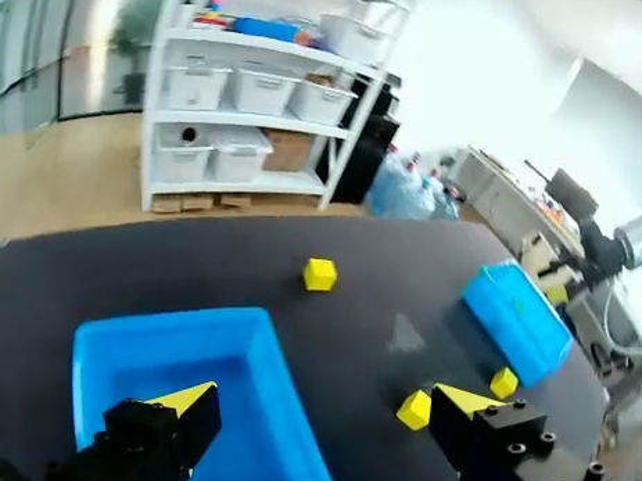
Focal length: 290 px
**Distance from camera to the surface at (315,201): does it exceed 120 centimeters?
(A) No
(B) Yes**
(B) Yes

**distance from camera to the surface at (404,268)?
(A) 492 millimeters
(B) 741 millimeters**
(A) 492 millimeters

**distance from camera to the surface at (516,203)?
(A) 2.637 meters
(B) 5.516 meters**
(A) 2.637 meters

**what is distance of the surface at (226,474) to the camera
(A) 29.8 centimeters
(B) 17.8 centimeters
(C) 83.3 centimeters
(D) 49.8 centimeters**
(B) 17.8 centimeters

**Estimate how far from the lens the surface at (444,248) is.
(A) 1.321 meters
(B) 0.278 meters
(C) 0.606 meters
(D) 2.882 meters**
(C) 0.606 meters

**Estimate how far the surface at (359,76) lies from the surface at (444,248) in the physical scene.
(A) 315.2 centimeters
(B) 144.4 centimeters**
(B) 144.4 centimeters

